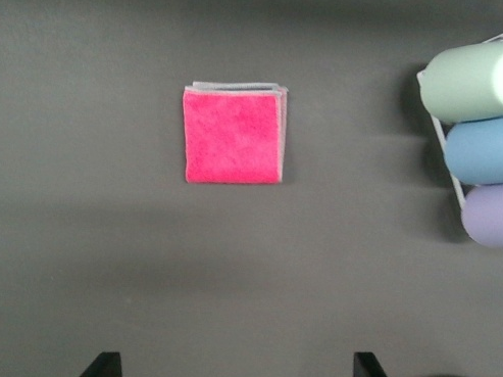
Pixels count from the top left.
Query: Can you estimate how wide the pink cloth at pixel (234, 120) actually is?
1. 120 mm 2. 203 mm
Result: 1
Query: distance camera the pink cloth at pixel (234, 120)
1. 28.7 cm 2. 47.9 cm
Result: 2
